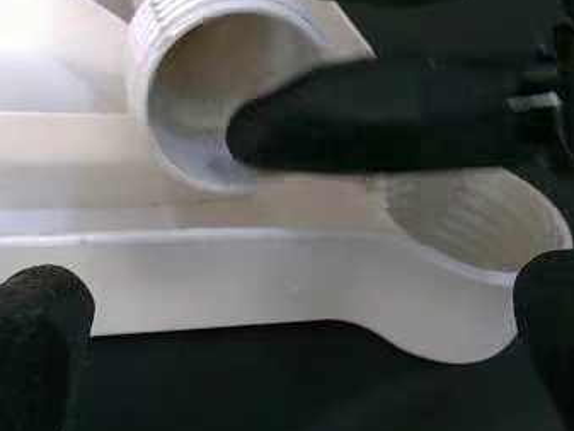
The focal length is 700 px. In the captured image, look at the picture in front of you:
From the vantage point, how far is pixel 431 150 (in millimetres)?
156

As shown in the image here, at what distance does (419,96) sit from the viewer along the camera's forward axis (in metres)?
0.146

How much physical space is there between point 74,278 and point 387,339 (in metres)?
0.137

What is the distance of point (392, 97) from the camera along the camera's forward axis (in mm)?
148

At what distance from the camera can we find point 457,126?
0.146 meters

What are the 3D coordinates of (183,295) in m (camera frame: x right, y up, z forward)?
(-0.028, -0.022, 0.188)

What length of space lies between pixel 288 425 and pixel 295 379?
0.61 inches

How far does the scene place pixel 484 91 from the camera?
14.1 cm

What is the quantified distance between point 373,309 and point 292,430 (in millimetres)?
43

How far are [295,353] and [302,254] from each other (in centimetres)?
4.5

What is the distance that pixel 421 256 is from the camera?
0.188m

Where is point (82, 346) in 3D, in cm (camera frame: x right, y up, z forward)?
(-2.9, -1.8, 9.6)

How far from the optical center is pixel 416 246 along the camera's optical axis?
0.186 meters

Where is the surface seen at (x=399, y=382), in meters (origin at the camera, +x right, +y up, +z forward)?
(0.035, -0.052, 0.221)

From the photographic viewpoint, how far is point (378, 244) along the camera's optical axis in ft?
0.605

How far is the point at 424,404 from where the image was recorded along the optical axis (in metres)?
0.224
